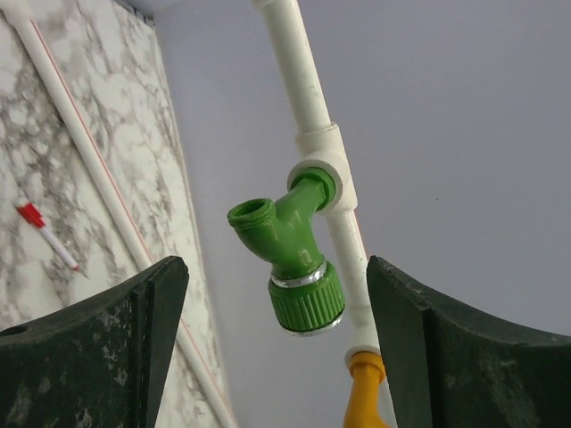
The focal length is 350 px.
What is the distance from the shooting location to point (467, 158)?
59.3 centimetres

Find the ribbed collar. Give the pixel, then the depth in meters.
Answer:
(306, 304), 0.169 meters

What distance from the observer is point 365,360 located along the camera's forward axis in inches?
10.40

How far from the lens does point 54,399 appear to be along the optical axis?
6.7cm

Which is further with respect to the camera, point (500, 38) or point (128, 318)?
point (500, 38)

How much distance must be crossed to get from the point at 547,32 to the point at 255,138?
1.741 ft

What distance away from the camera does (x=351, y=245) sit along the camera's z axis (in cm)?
26.9

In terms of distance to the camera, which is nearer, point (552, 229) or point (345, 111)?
point (552, 229)

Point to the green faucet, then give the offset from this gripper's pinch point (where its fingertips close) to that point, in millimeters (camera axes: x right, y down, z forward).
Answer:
(290,236), offset (7, -10, 8)

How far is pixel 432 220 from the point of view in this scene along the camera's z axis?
61.4 cm

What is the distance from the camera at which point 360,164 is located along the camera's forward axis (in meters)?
0.66

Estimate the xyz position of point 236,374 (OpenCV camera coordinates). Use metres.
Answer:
(-0.111, 0.343, 0.752)

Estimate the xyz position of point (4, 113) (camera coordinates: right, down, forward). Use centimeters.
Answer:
(-34.7, -12.5, 42.1)

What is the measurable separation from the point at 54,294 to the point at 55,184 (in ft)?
0.48

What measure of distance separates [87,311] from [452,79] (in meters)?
0.67

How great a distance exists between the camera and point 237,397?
0.75 metres

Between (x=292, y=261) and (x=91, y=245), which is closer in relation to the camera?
(x=292, y=261)

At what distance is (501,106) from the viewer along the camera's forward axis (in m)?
0.57

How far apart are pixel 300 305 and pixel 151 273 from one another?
7.7 centimetres
